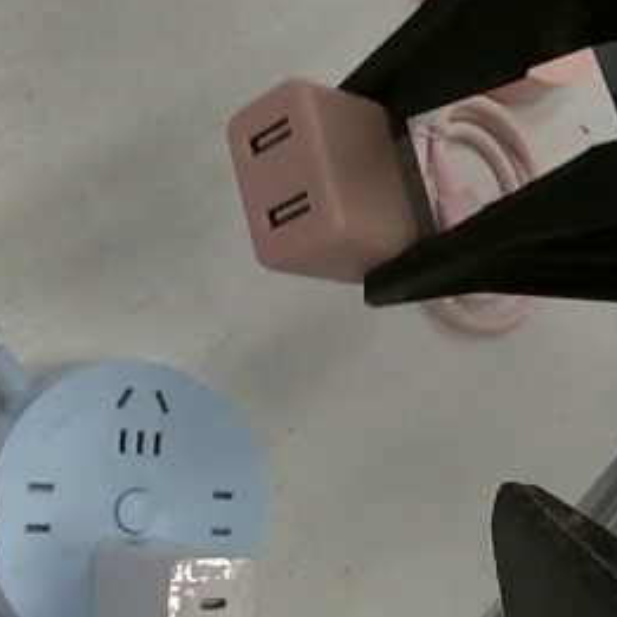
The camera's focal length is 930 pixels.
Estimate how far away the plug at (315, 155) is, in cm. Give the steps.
Real size ≈ 4.7 cm
Endpoints: (297, 81), (347, 281)
Size in pixels = √((347 - 297)² + (281 - 81)²) = 206 px
Depth = focal length × real size / size in pixels = 930 × 4.7 / 206 = 21.2 cm
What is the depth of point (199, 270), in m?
0.36
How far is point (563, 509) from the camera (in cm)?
12.6
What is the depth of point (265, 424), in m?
0.37
